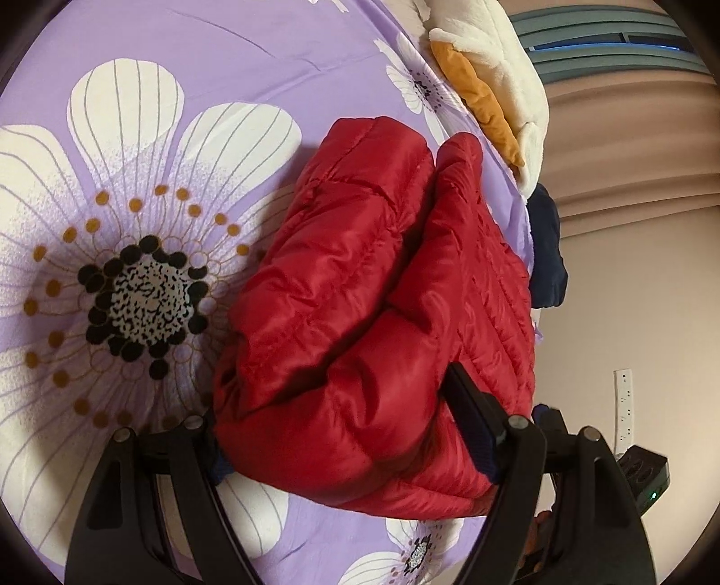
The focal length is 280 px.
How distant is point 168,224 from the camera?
10.7 centimetres

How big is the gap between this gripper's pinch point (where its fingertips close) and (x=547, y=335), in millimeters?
1343

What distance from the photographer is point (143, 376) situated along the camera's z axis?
8.7 centimetres

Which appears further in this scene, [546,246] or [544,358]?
[544,358]

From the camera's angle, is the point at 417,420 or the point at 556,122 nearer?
the point at 417,420

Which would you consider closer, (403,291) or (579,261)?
(403,291)

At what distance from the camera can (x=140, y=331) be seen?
90 millimetres

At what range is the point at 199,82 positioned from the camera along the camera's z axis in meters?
0.119

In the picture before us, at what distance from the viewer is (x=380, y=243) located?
0.118 meters

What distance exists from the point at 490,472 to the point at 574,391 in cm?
130.1

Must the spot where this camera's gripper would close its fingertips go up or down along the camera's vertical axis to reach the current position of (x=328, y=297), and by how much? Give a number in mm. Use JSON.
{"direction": "up", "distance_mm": 34}

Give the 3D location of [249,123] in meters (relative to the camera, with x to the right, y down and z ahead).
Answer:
(-0.073, -0.114, 0.149)

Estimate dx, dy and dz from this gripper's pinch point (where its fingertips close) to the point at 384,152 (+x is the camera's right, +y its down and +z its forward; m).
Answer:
(0.013, -0.109, 0.002)

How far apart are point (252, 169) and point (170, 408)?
139 mm

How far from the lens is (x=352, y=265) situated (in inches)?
4.16

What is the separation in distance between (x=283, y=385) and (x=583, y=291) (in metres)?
1.536

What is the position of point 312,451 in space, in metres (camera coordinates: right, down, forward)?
(-0.014, 0.045, 0.070)

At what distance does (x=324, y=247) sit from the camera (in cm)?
10.1

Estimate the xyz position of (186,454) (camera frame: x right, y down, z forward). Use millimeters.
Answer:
(-50, 46, 59)

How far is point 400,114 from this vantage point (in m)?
0.314

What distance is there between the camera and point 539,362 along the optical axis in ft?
3.520

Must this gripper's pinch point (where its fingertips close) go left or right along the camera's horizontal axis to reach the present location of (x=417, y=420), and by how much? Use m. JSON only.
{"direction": "right", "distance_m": 0.021}

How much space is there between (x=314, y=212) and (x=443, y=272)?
6.0 centimetres

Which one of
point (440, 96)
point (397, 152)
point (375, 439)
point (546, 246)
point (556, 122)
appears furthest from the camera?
point (556, 122)

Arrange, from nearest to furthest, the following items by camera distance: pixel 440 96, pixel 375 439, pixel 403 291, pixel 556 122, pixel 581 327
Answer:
pixel 375 439, pixel 403 291, pixel 440 96, pixel 556 122, pixel 581 327

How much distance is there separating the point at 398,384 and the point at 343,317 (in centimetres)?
3.0

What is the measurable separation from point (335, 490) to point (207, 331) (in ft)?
0.286
